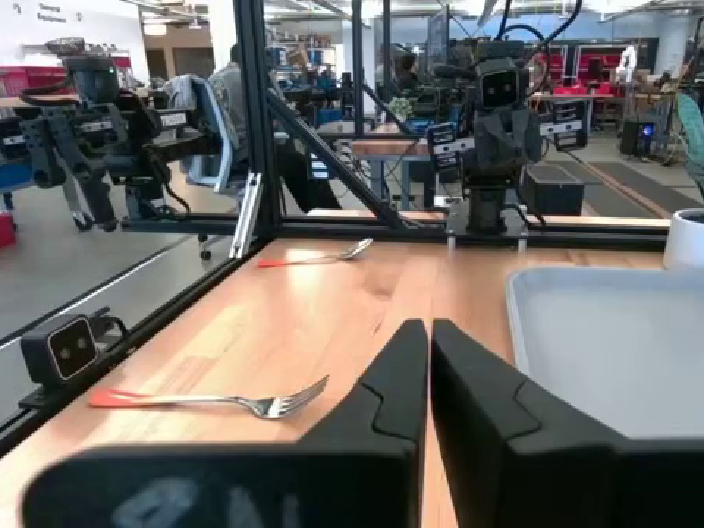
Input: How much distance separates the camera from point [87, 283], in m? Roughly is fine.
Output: Somewhere near 3.03 metres.
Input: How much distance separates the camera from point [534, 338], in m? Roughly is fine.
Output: Somewhere near 0.47 metres.
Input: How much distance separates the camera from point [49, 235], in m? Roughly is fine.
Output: Somewhere near 3.95 metres.
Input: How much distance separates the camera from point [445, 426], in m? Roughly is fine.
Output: Somewhere near 0.09 metres.
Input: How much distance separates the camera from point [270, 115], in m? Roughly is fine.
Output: Somewhere near 0.81 metres.
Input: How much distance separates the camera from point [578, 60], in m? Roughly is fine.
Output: Somewhere near 4.46 metres.
